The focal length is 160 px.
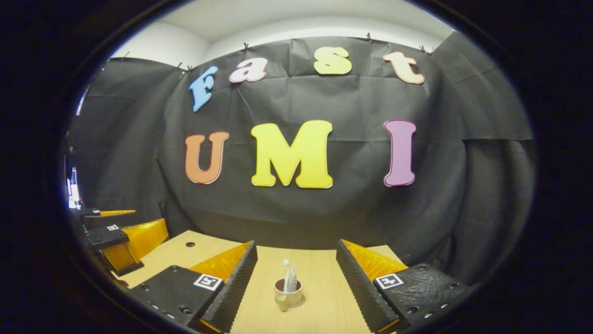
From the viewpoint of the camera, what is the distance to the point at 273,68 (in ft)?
2.165

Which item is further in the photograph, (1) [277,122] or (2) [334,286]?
(1) [277,122]

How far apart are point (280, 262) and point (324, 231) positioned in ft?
0.822

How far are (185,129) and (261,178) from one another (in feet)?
1.776

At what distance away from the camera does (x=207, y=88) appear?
25.99 inches

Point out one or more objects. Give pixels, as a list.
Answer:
- desktop (322, 308)

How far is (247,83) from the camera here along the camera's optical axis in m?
0.652

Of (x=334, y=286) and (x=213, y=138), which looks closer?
(x=334, y=286)

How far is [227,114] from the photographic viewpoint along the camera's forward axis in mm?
665

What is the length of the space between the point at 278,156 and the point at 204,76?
28.24 inches

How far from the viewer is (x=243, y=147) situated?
0.667 meters

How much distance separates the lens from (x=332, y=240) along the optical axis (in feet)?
2.085

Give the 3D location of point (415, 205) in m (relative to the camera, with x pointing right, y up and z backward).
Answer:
(0.576, -0.201, -0.581)

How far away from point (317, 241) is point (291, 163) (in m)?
0.423

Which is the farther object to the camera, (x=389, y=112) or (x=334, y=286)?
(x=389, y=112)

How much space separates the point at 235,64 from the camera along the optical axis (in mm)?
679

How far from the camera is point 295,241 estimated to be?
0.654 m

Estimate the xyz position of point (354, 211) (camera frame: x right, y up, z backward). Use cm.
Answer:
(25.1, -21.4, -62.2)
